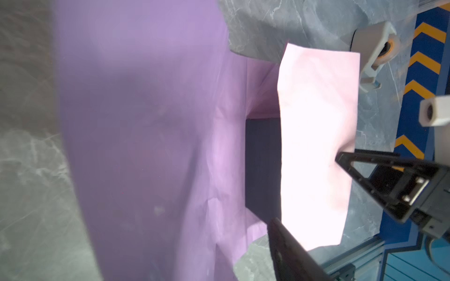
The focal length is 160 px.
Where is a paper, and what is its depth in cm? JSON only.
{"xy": [319, 74], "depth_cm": 17.7}
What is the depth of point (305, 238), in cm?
20.4
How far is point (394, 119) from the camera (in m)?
0.47
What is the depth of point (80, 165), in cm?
14.9
